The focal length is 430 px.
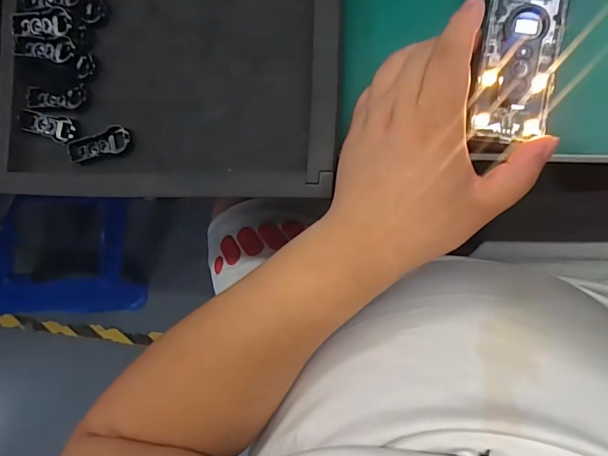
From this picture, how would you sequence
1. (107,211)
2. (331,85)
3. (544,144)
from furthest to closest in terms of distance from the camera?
(107,211) → (331,85) → (544,144)

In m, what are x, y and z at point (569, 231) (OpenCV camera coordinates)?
(0.340, 0.004, 0.545)

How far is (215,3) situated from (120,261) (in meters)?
0.88

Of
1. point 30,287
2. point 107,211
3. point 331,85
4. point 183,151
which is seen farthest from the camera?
point 30,287

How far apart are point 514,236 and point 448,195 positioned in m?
0.39

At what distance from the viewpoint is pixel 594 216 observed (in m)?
0.53

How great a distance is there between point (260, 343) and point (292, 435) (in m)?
0.07

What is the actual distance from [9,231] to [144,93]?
634 mm

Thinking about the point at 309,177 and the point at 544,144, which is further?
the point at 309,177

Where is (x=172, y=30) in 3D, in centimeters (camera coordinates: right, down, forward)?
(-10.0, -15.0, 32.7)

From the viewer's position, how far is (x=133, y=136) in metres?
0.34

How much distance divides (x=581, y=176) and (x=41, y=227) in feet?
4.05

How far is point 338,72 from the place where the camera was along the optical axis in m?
0.29

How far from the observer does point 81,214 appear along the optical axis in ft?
4.11

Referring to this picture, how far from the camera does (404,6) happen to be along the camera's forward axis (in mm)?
307

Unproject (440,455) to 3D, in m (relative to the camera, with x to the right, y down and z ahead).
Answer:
(0.075, 0.126, 0.237)

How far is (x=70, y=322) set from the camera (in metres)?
1.22

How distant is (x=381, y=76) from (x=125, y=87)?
0.676 feet

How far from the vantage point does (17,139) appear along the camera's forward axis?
1.171ft

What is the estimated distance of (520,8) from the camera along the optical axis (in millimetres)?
255

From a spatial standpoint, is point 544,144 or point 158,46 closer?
point 544,144

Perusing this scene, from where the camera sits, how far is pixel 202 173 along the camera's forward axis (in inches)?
12.64
